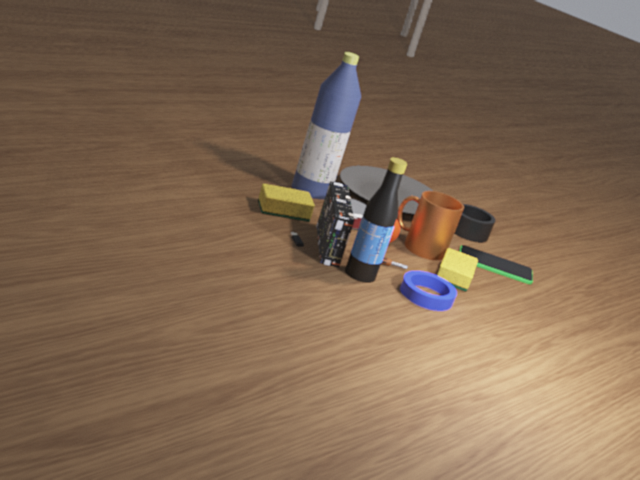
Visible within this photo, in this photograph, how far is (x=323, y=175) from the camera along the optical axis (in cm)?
192.9

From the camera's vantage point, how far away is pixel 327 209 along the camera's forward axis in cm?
173.5

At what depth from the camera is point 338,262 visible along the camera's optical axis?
5.491 feet

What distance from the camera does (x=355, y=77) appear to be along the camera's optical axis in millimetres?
1870

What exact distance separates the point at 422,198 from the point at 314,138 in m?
0.27

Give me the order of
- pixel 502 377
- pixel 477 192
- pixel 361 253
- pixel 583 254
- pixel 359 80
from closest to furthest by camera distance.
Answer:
pixel 502 377, pixel 361 253, pixel 583 254, pixel 477 192, pixel 359 80

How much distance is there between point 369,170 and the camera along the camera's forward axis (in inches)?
84.91

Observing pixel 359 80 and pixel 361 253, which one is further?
pixel 359 80

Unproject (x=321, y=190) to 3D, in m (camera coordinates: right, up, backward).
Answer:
(0.003, 0.106, -1.946)

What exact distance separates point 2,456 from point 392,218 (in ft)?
2.68

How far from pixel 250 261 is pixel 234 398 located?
0.41m

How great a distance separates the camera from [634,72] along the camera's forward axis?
4.82 meters

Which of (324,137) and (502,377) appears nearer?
(502,377)

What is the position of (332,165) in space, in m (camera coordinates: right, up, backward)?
(0.027, 0.158, -1.926)

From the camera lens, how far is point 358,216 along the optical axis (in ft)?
6.05

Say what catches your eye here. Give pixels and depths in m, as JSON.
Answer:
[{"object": "bottle", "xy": [328, 129], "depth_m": 1.885}, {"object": "sponge", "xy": [457, 269], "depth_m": 1.739}]

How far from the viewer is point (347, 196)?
173.5 centimetres

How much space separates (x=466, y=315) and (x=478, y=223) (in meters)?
0.37
